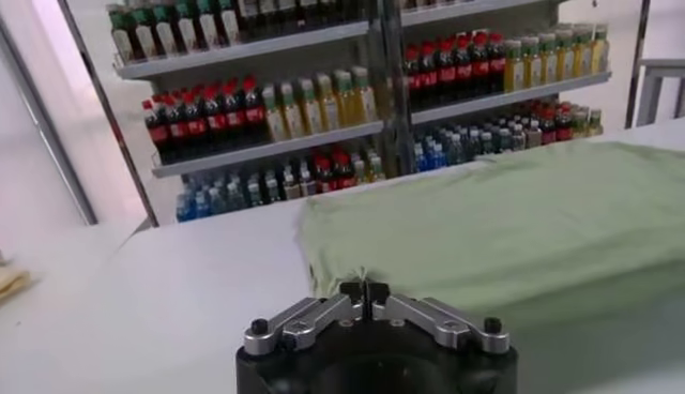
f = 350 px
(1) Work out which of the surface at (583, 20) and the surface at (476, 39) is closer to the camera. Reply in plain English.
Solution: Depth-wise, of the surface at (583, 20) and the surface at (476, 39), the nearer is the surface at (476, 39).
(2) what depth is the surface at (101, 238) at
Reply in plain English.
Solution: The distance between the lens and the surface at (101, 238) is 0.59 m.
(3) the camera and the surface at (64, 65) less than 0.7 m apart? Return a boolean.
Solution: False
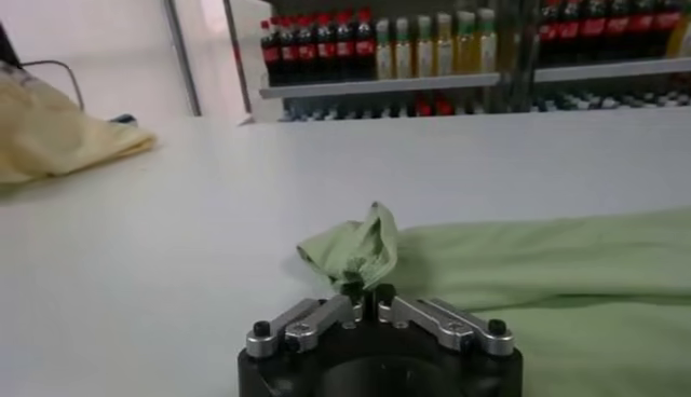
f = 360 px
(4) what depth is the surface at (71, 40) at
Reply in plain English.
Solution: The distance between the lens and the surface at (71, 40) is 1.71 m.
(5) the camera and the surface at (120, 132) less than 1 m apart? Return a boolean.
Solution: True
